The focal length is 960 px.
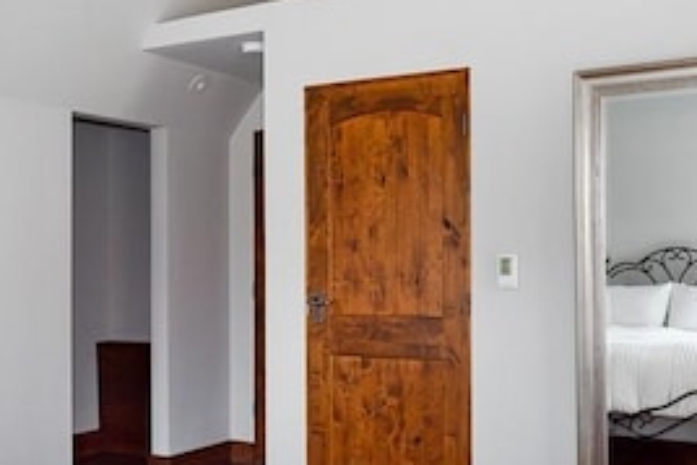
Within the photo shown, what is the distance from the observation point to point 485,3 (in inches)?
151

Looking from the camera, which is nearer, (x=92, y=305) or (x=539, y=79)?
(x=539, y=79)

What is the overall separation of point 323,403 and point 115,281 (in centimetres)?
239

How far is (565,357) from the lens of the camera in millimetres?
3597

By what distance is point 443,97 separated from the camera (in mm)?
3890

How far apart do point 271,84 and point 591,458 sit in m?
2.08

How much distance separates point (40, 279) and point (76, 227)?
4.80 ft

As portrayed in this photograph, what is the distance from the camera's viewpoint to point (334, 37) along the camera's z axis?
13.6 ft

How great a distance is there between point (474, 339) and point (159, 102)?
2280 mm

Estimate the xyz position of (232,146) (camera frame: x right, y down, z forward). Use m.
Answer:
(-0.70, -0.51, 5.80)

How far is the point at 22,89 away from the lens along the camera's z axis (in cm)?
444

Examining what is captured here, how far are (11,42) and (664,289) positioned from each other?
9.32ft

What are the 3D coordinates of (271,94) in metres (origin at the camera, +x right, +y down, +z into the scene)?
(-0.34, -0.61, 4.29)

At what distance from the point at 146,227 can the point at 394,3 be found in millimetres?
2663

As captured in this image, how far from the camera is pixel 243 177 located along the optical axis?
577 cm

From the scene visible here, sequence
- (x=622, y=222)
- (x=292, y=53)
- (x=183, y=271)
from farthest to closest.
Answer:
1. (x=183, y=271)
2. (x=292, y=53)
3. (x=622, y=222)

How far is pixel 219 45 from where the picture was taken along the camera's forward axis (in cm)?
467

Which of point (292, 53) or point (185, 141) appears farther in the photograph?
point (185, 141)

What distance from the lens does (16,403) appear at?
445 cm

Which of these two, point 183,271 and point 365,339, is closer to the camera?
point 365,339

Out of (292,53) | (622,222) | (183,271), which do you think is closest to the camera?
(622,222)

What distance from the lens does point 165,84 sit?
502 centimetres

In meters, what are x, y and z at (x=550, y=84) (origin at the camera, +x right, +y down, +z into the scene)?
(0.75, -0.55, 3.70)
